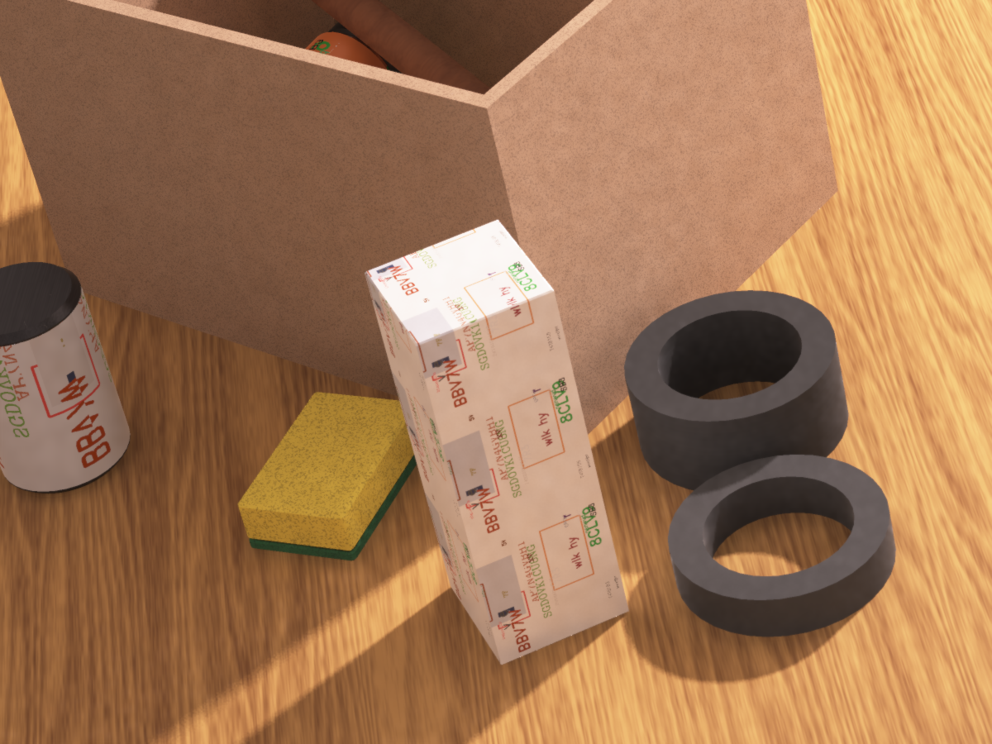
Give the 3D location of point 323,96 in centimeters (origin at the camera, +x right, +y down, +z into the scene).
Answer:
(-8.9, -14.3, 173.1)

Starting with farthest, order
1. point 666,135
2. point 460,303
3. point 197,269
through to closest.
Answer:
point 197,269 → point 666,135 → point 460,303

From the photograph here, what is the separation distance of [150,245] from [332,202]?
0.179 m

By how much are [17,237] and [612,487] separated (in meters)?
0.494

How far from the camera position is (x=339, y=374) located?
187.6 cm

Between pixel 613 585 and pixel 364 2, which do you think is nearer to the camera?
pixel 613 585

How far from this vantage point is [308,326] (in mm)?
1867

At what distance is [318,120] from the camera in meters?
1.746

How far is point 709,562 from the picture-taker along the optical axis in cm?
164.8

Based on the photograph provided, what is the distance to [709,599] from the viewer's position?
1.636m

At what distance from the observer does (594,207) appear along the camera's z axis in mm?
1743

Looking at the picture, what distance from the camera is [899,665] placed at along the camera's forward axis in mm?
1598

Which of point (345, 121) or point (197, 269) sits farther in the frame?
point (197, 269)

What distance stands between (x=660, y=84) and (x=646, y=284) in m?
0.110

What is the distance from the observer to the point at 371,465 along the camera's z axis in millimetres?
1754

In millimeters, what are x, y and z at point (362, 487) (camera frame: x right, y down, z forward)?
(-69, 60, 1743)

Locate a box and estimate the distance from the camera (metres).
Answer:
[499, 439], 1.583 metres

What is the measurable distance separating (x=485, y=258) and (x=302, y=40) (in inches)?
21.61
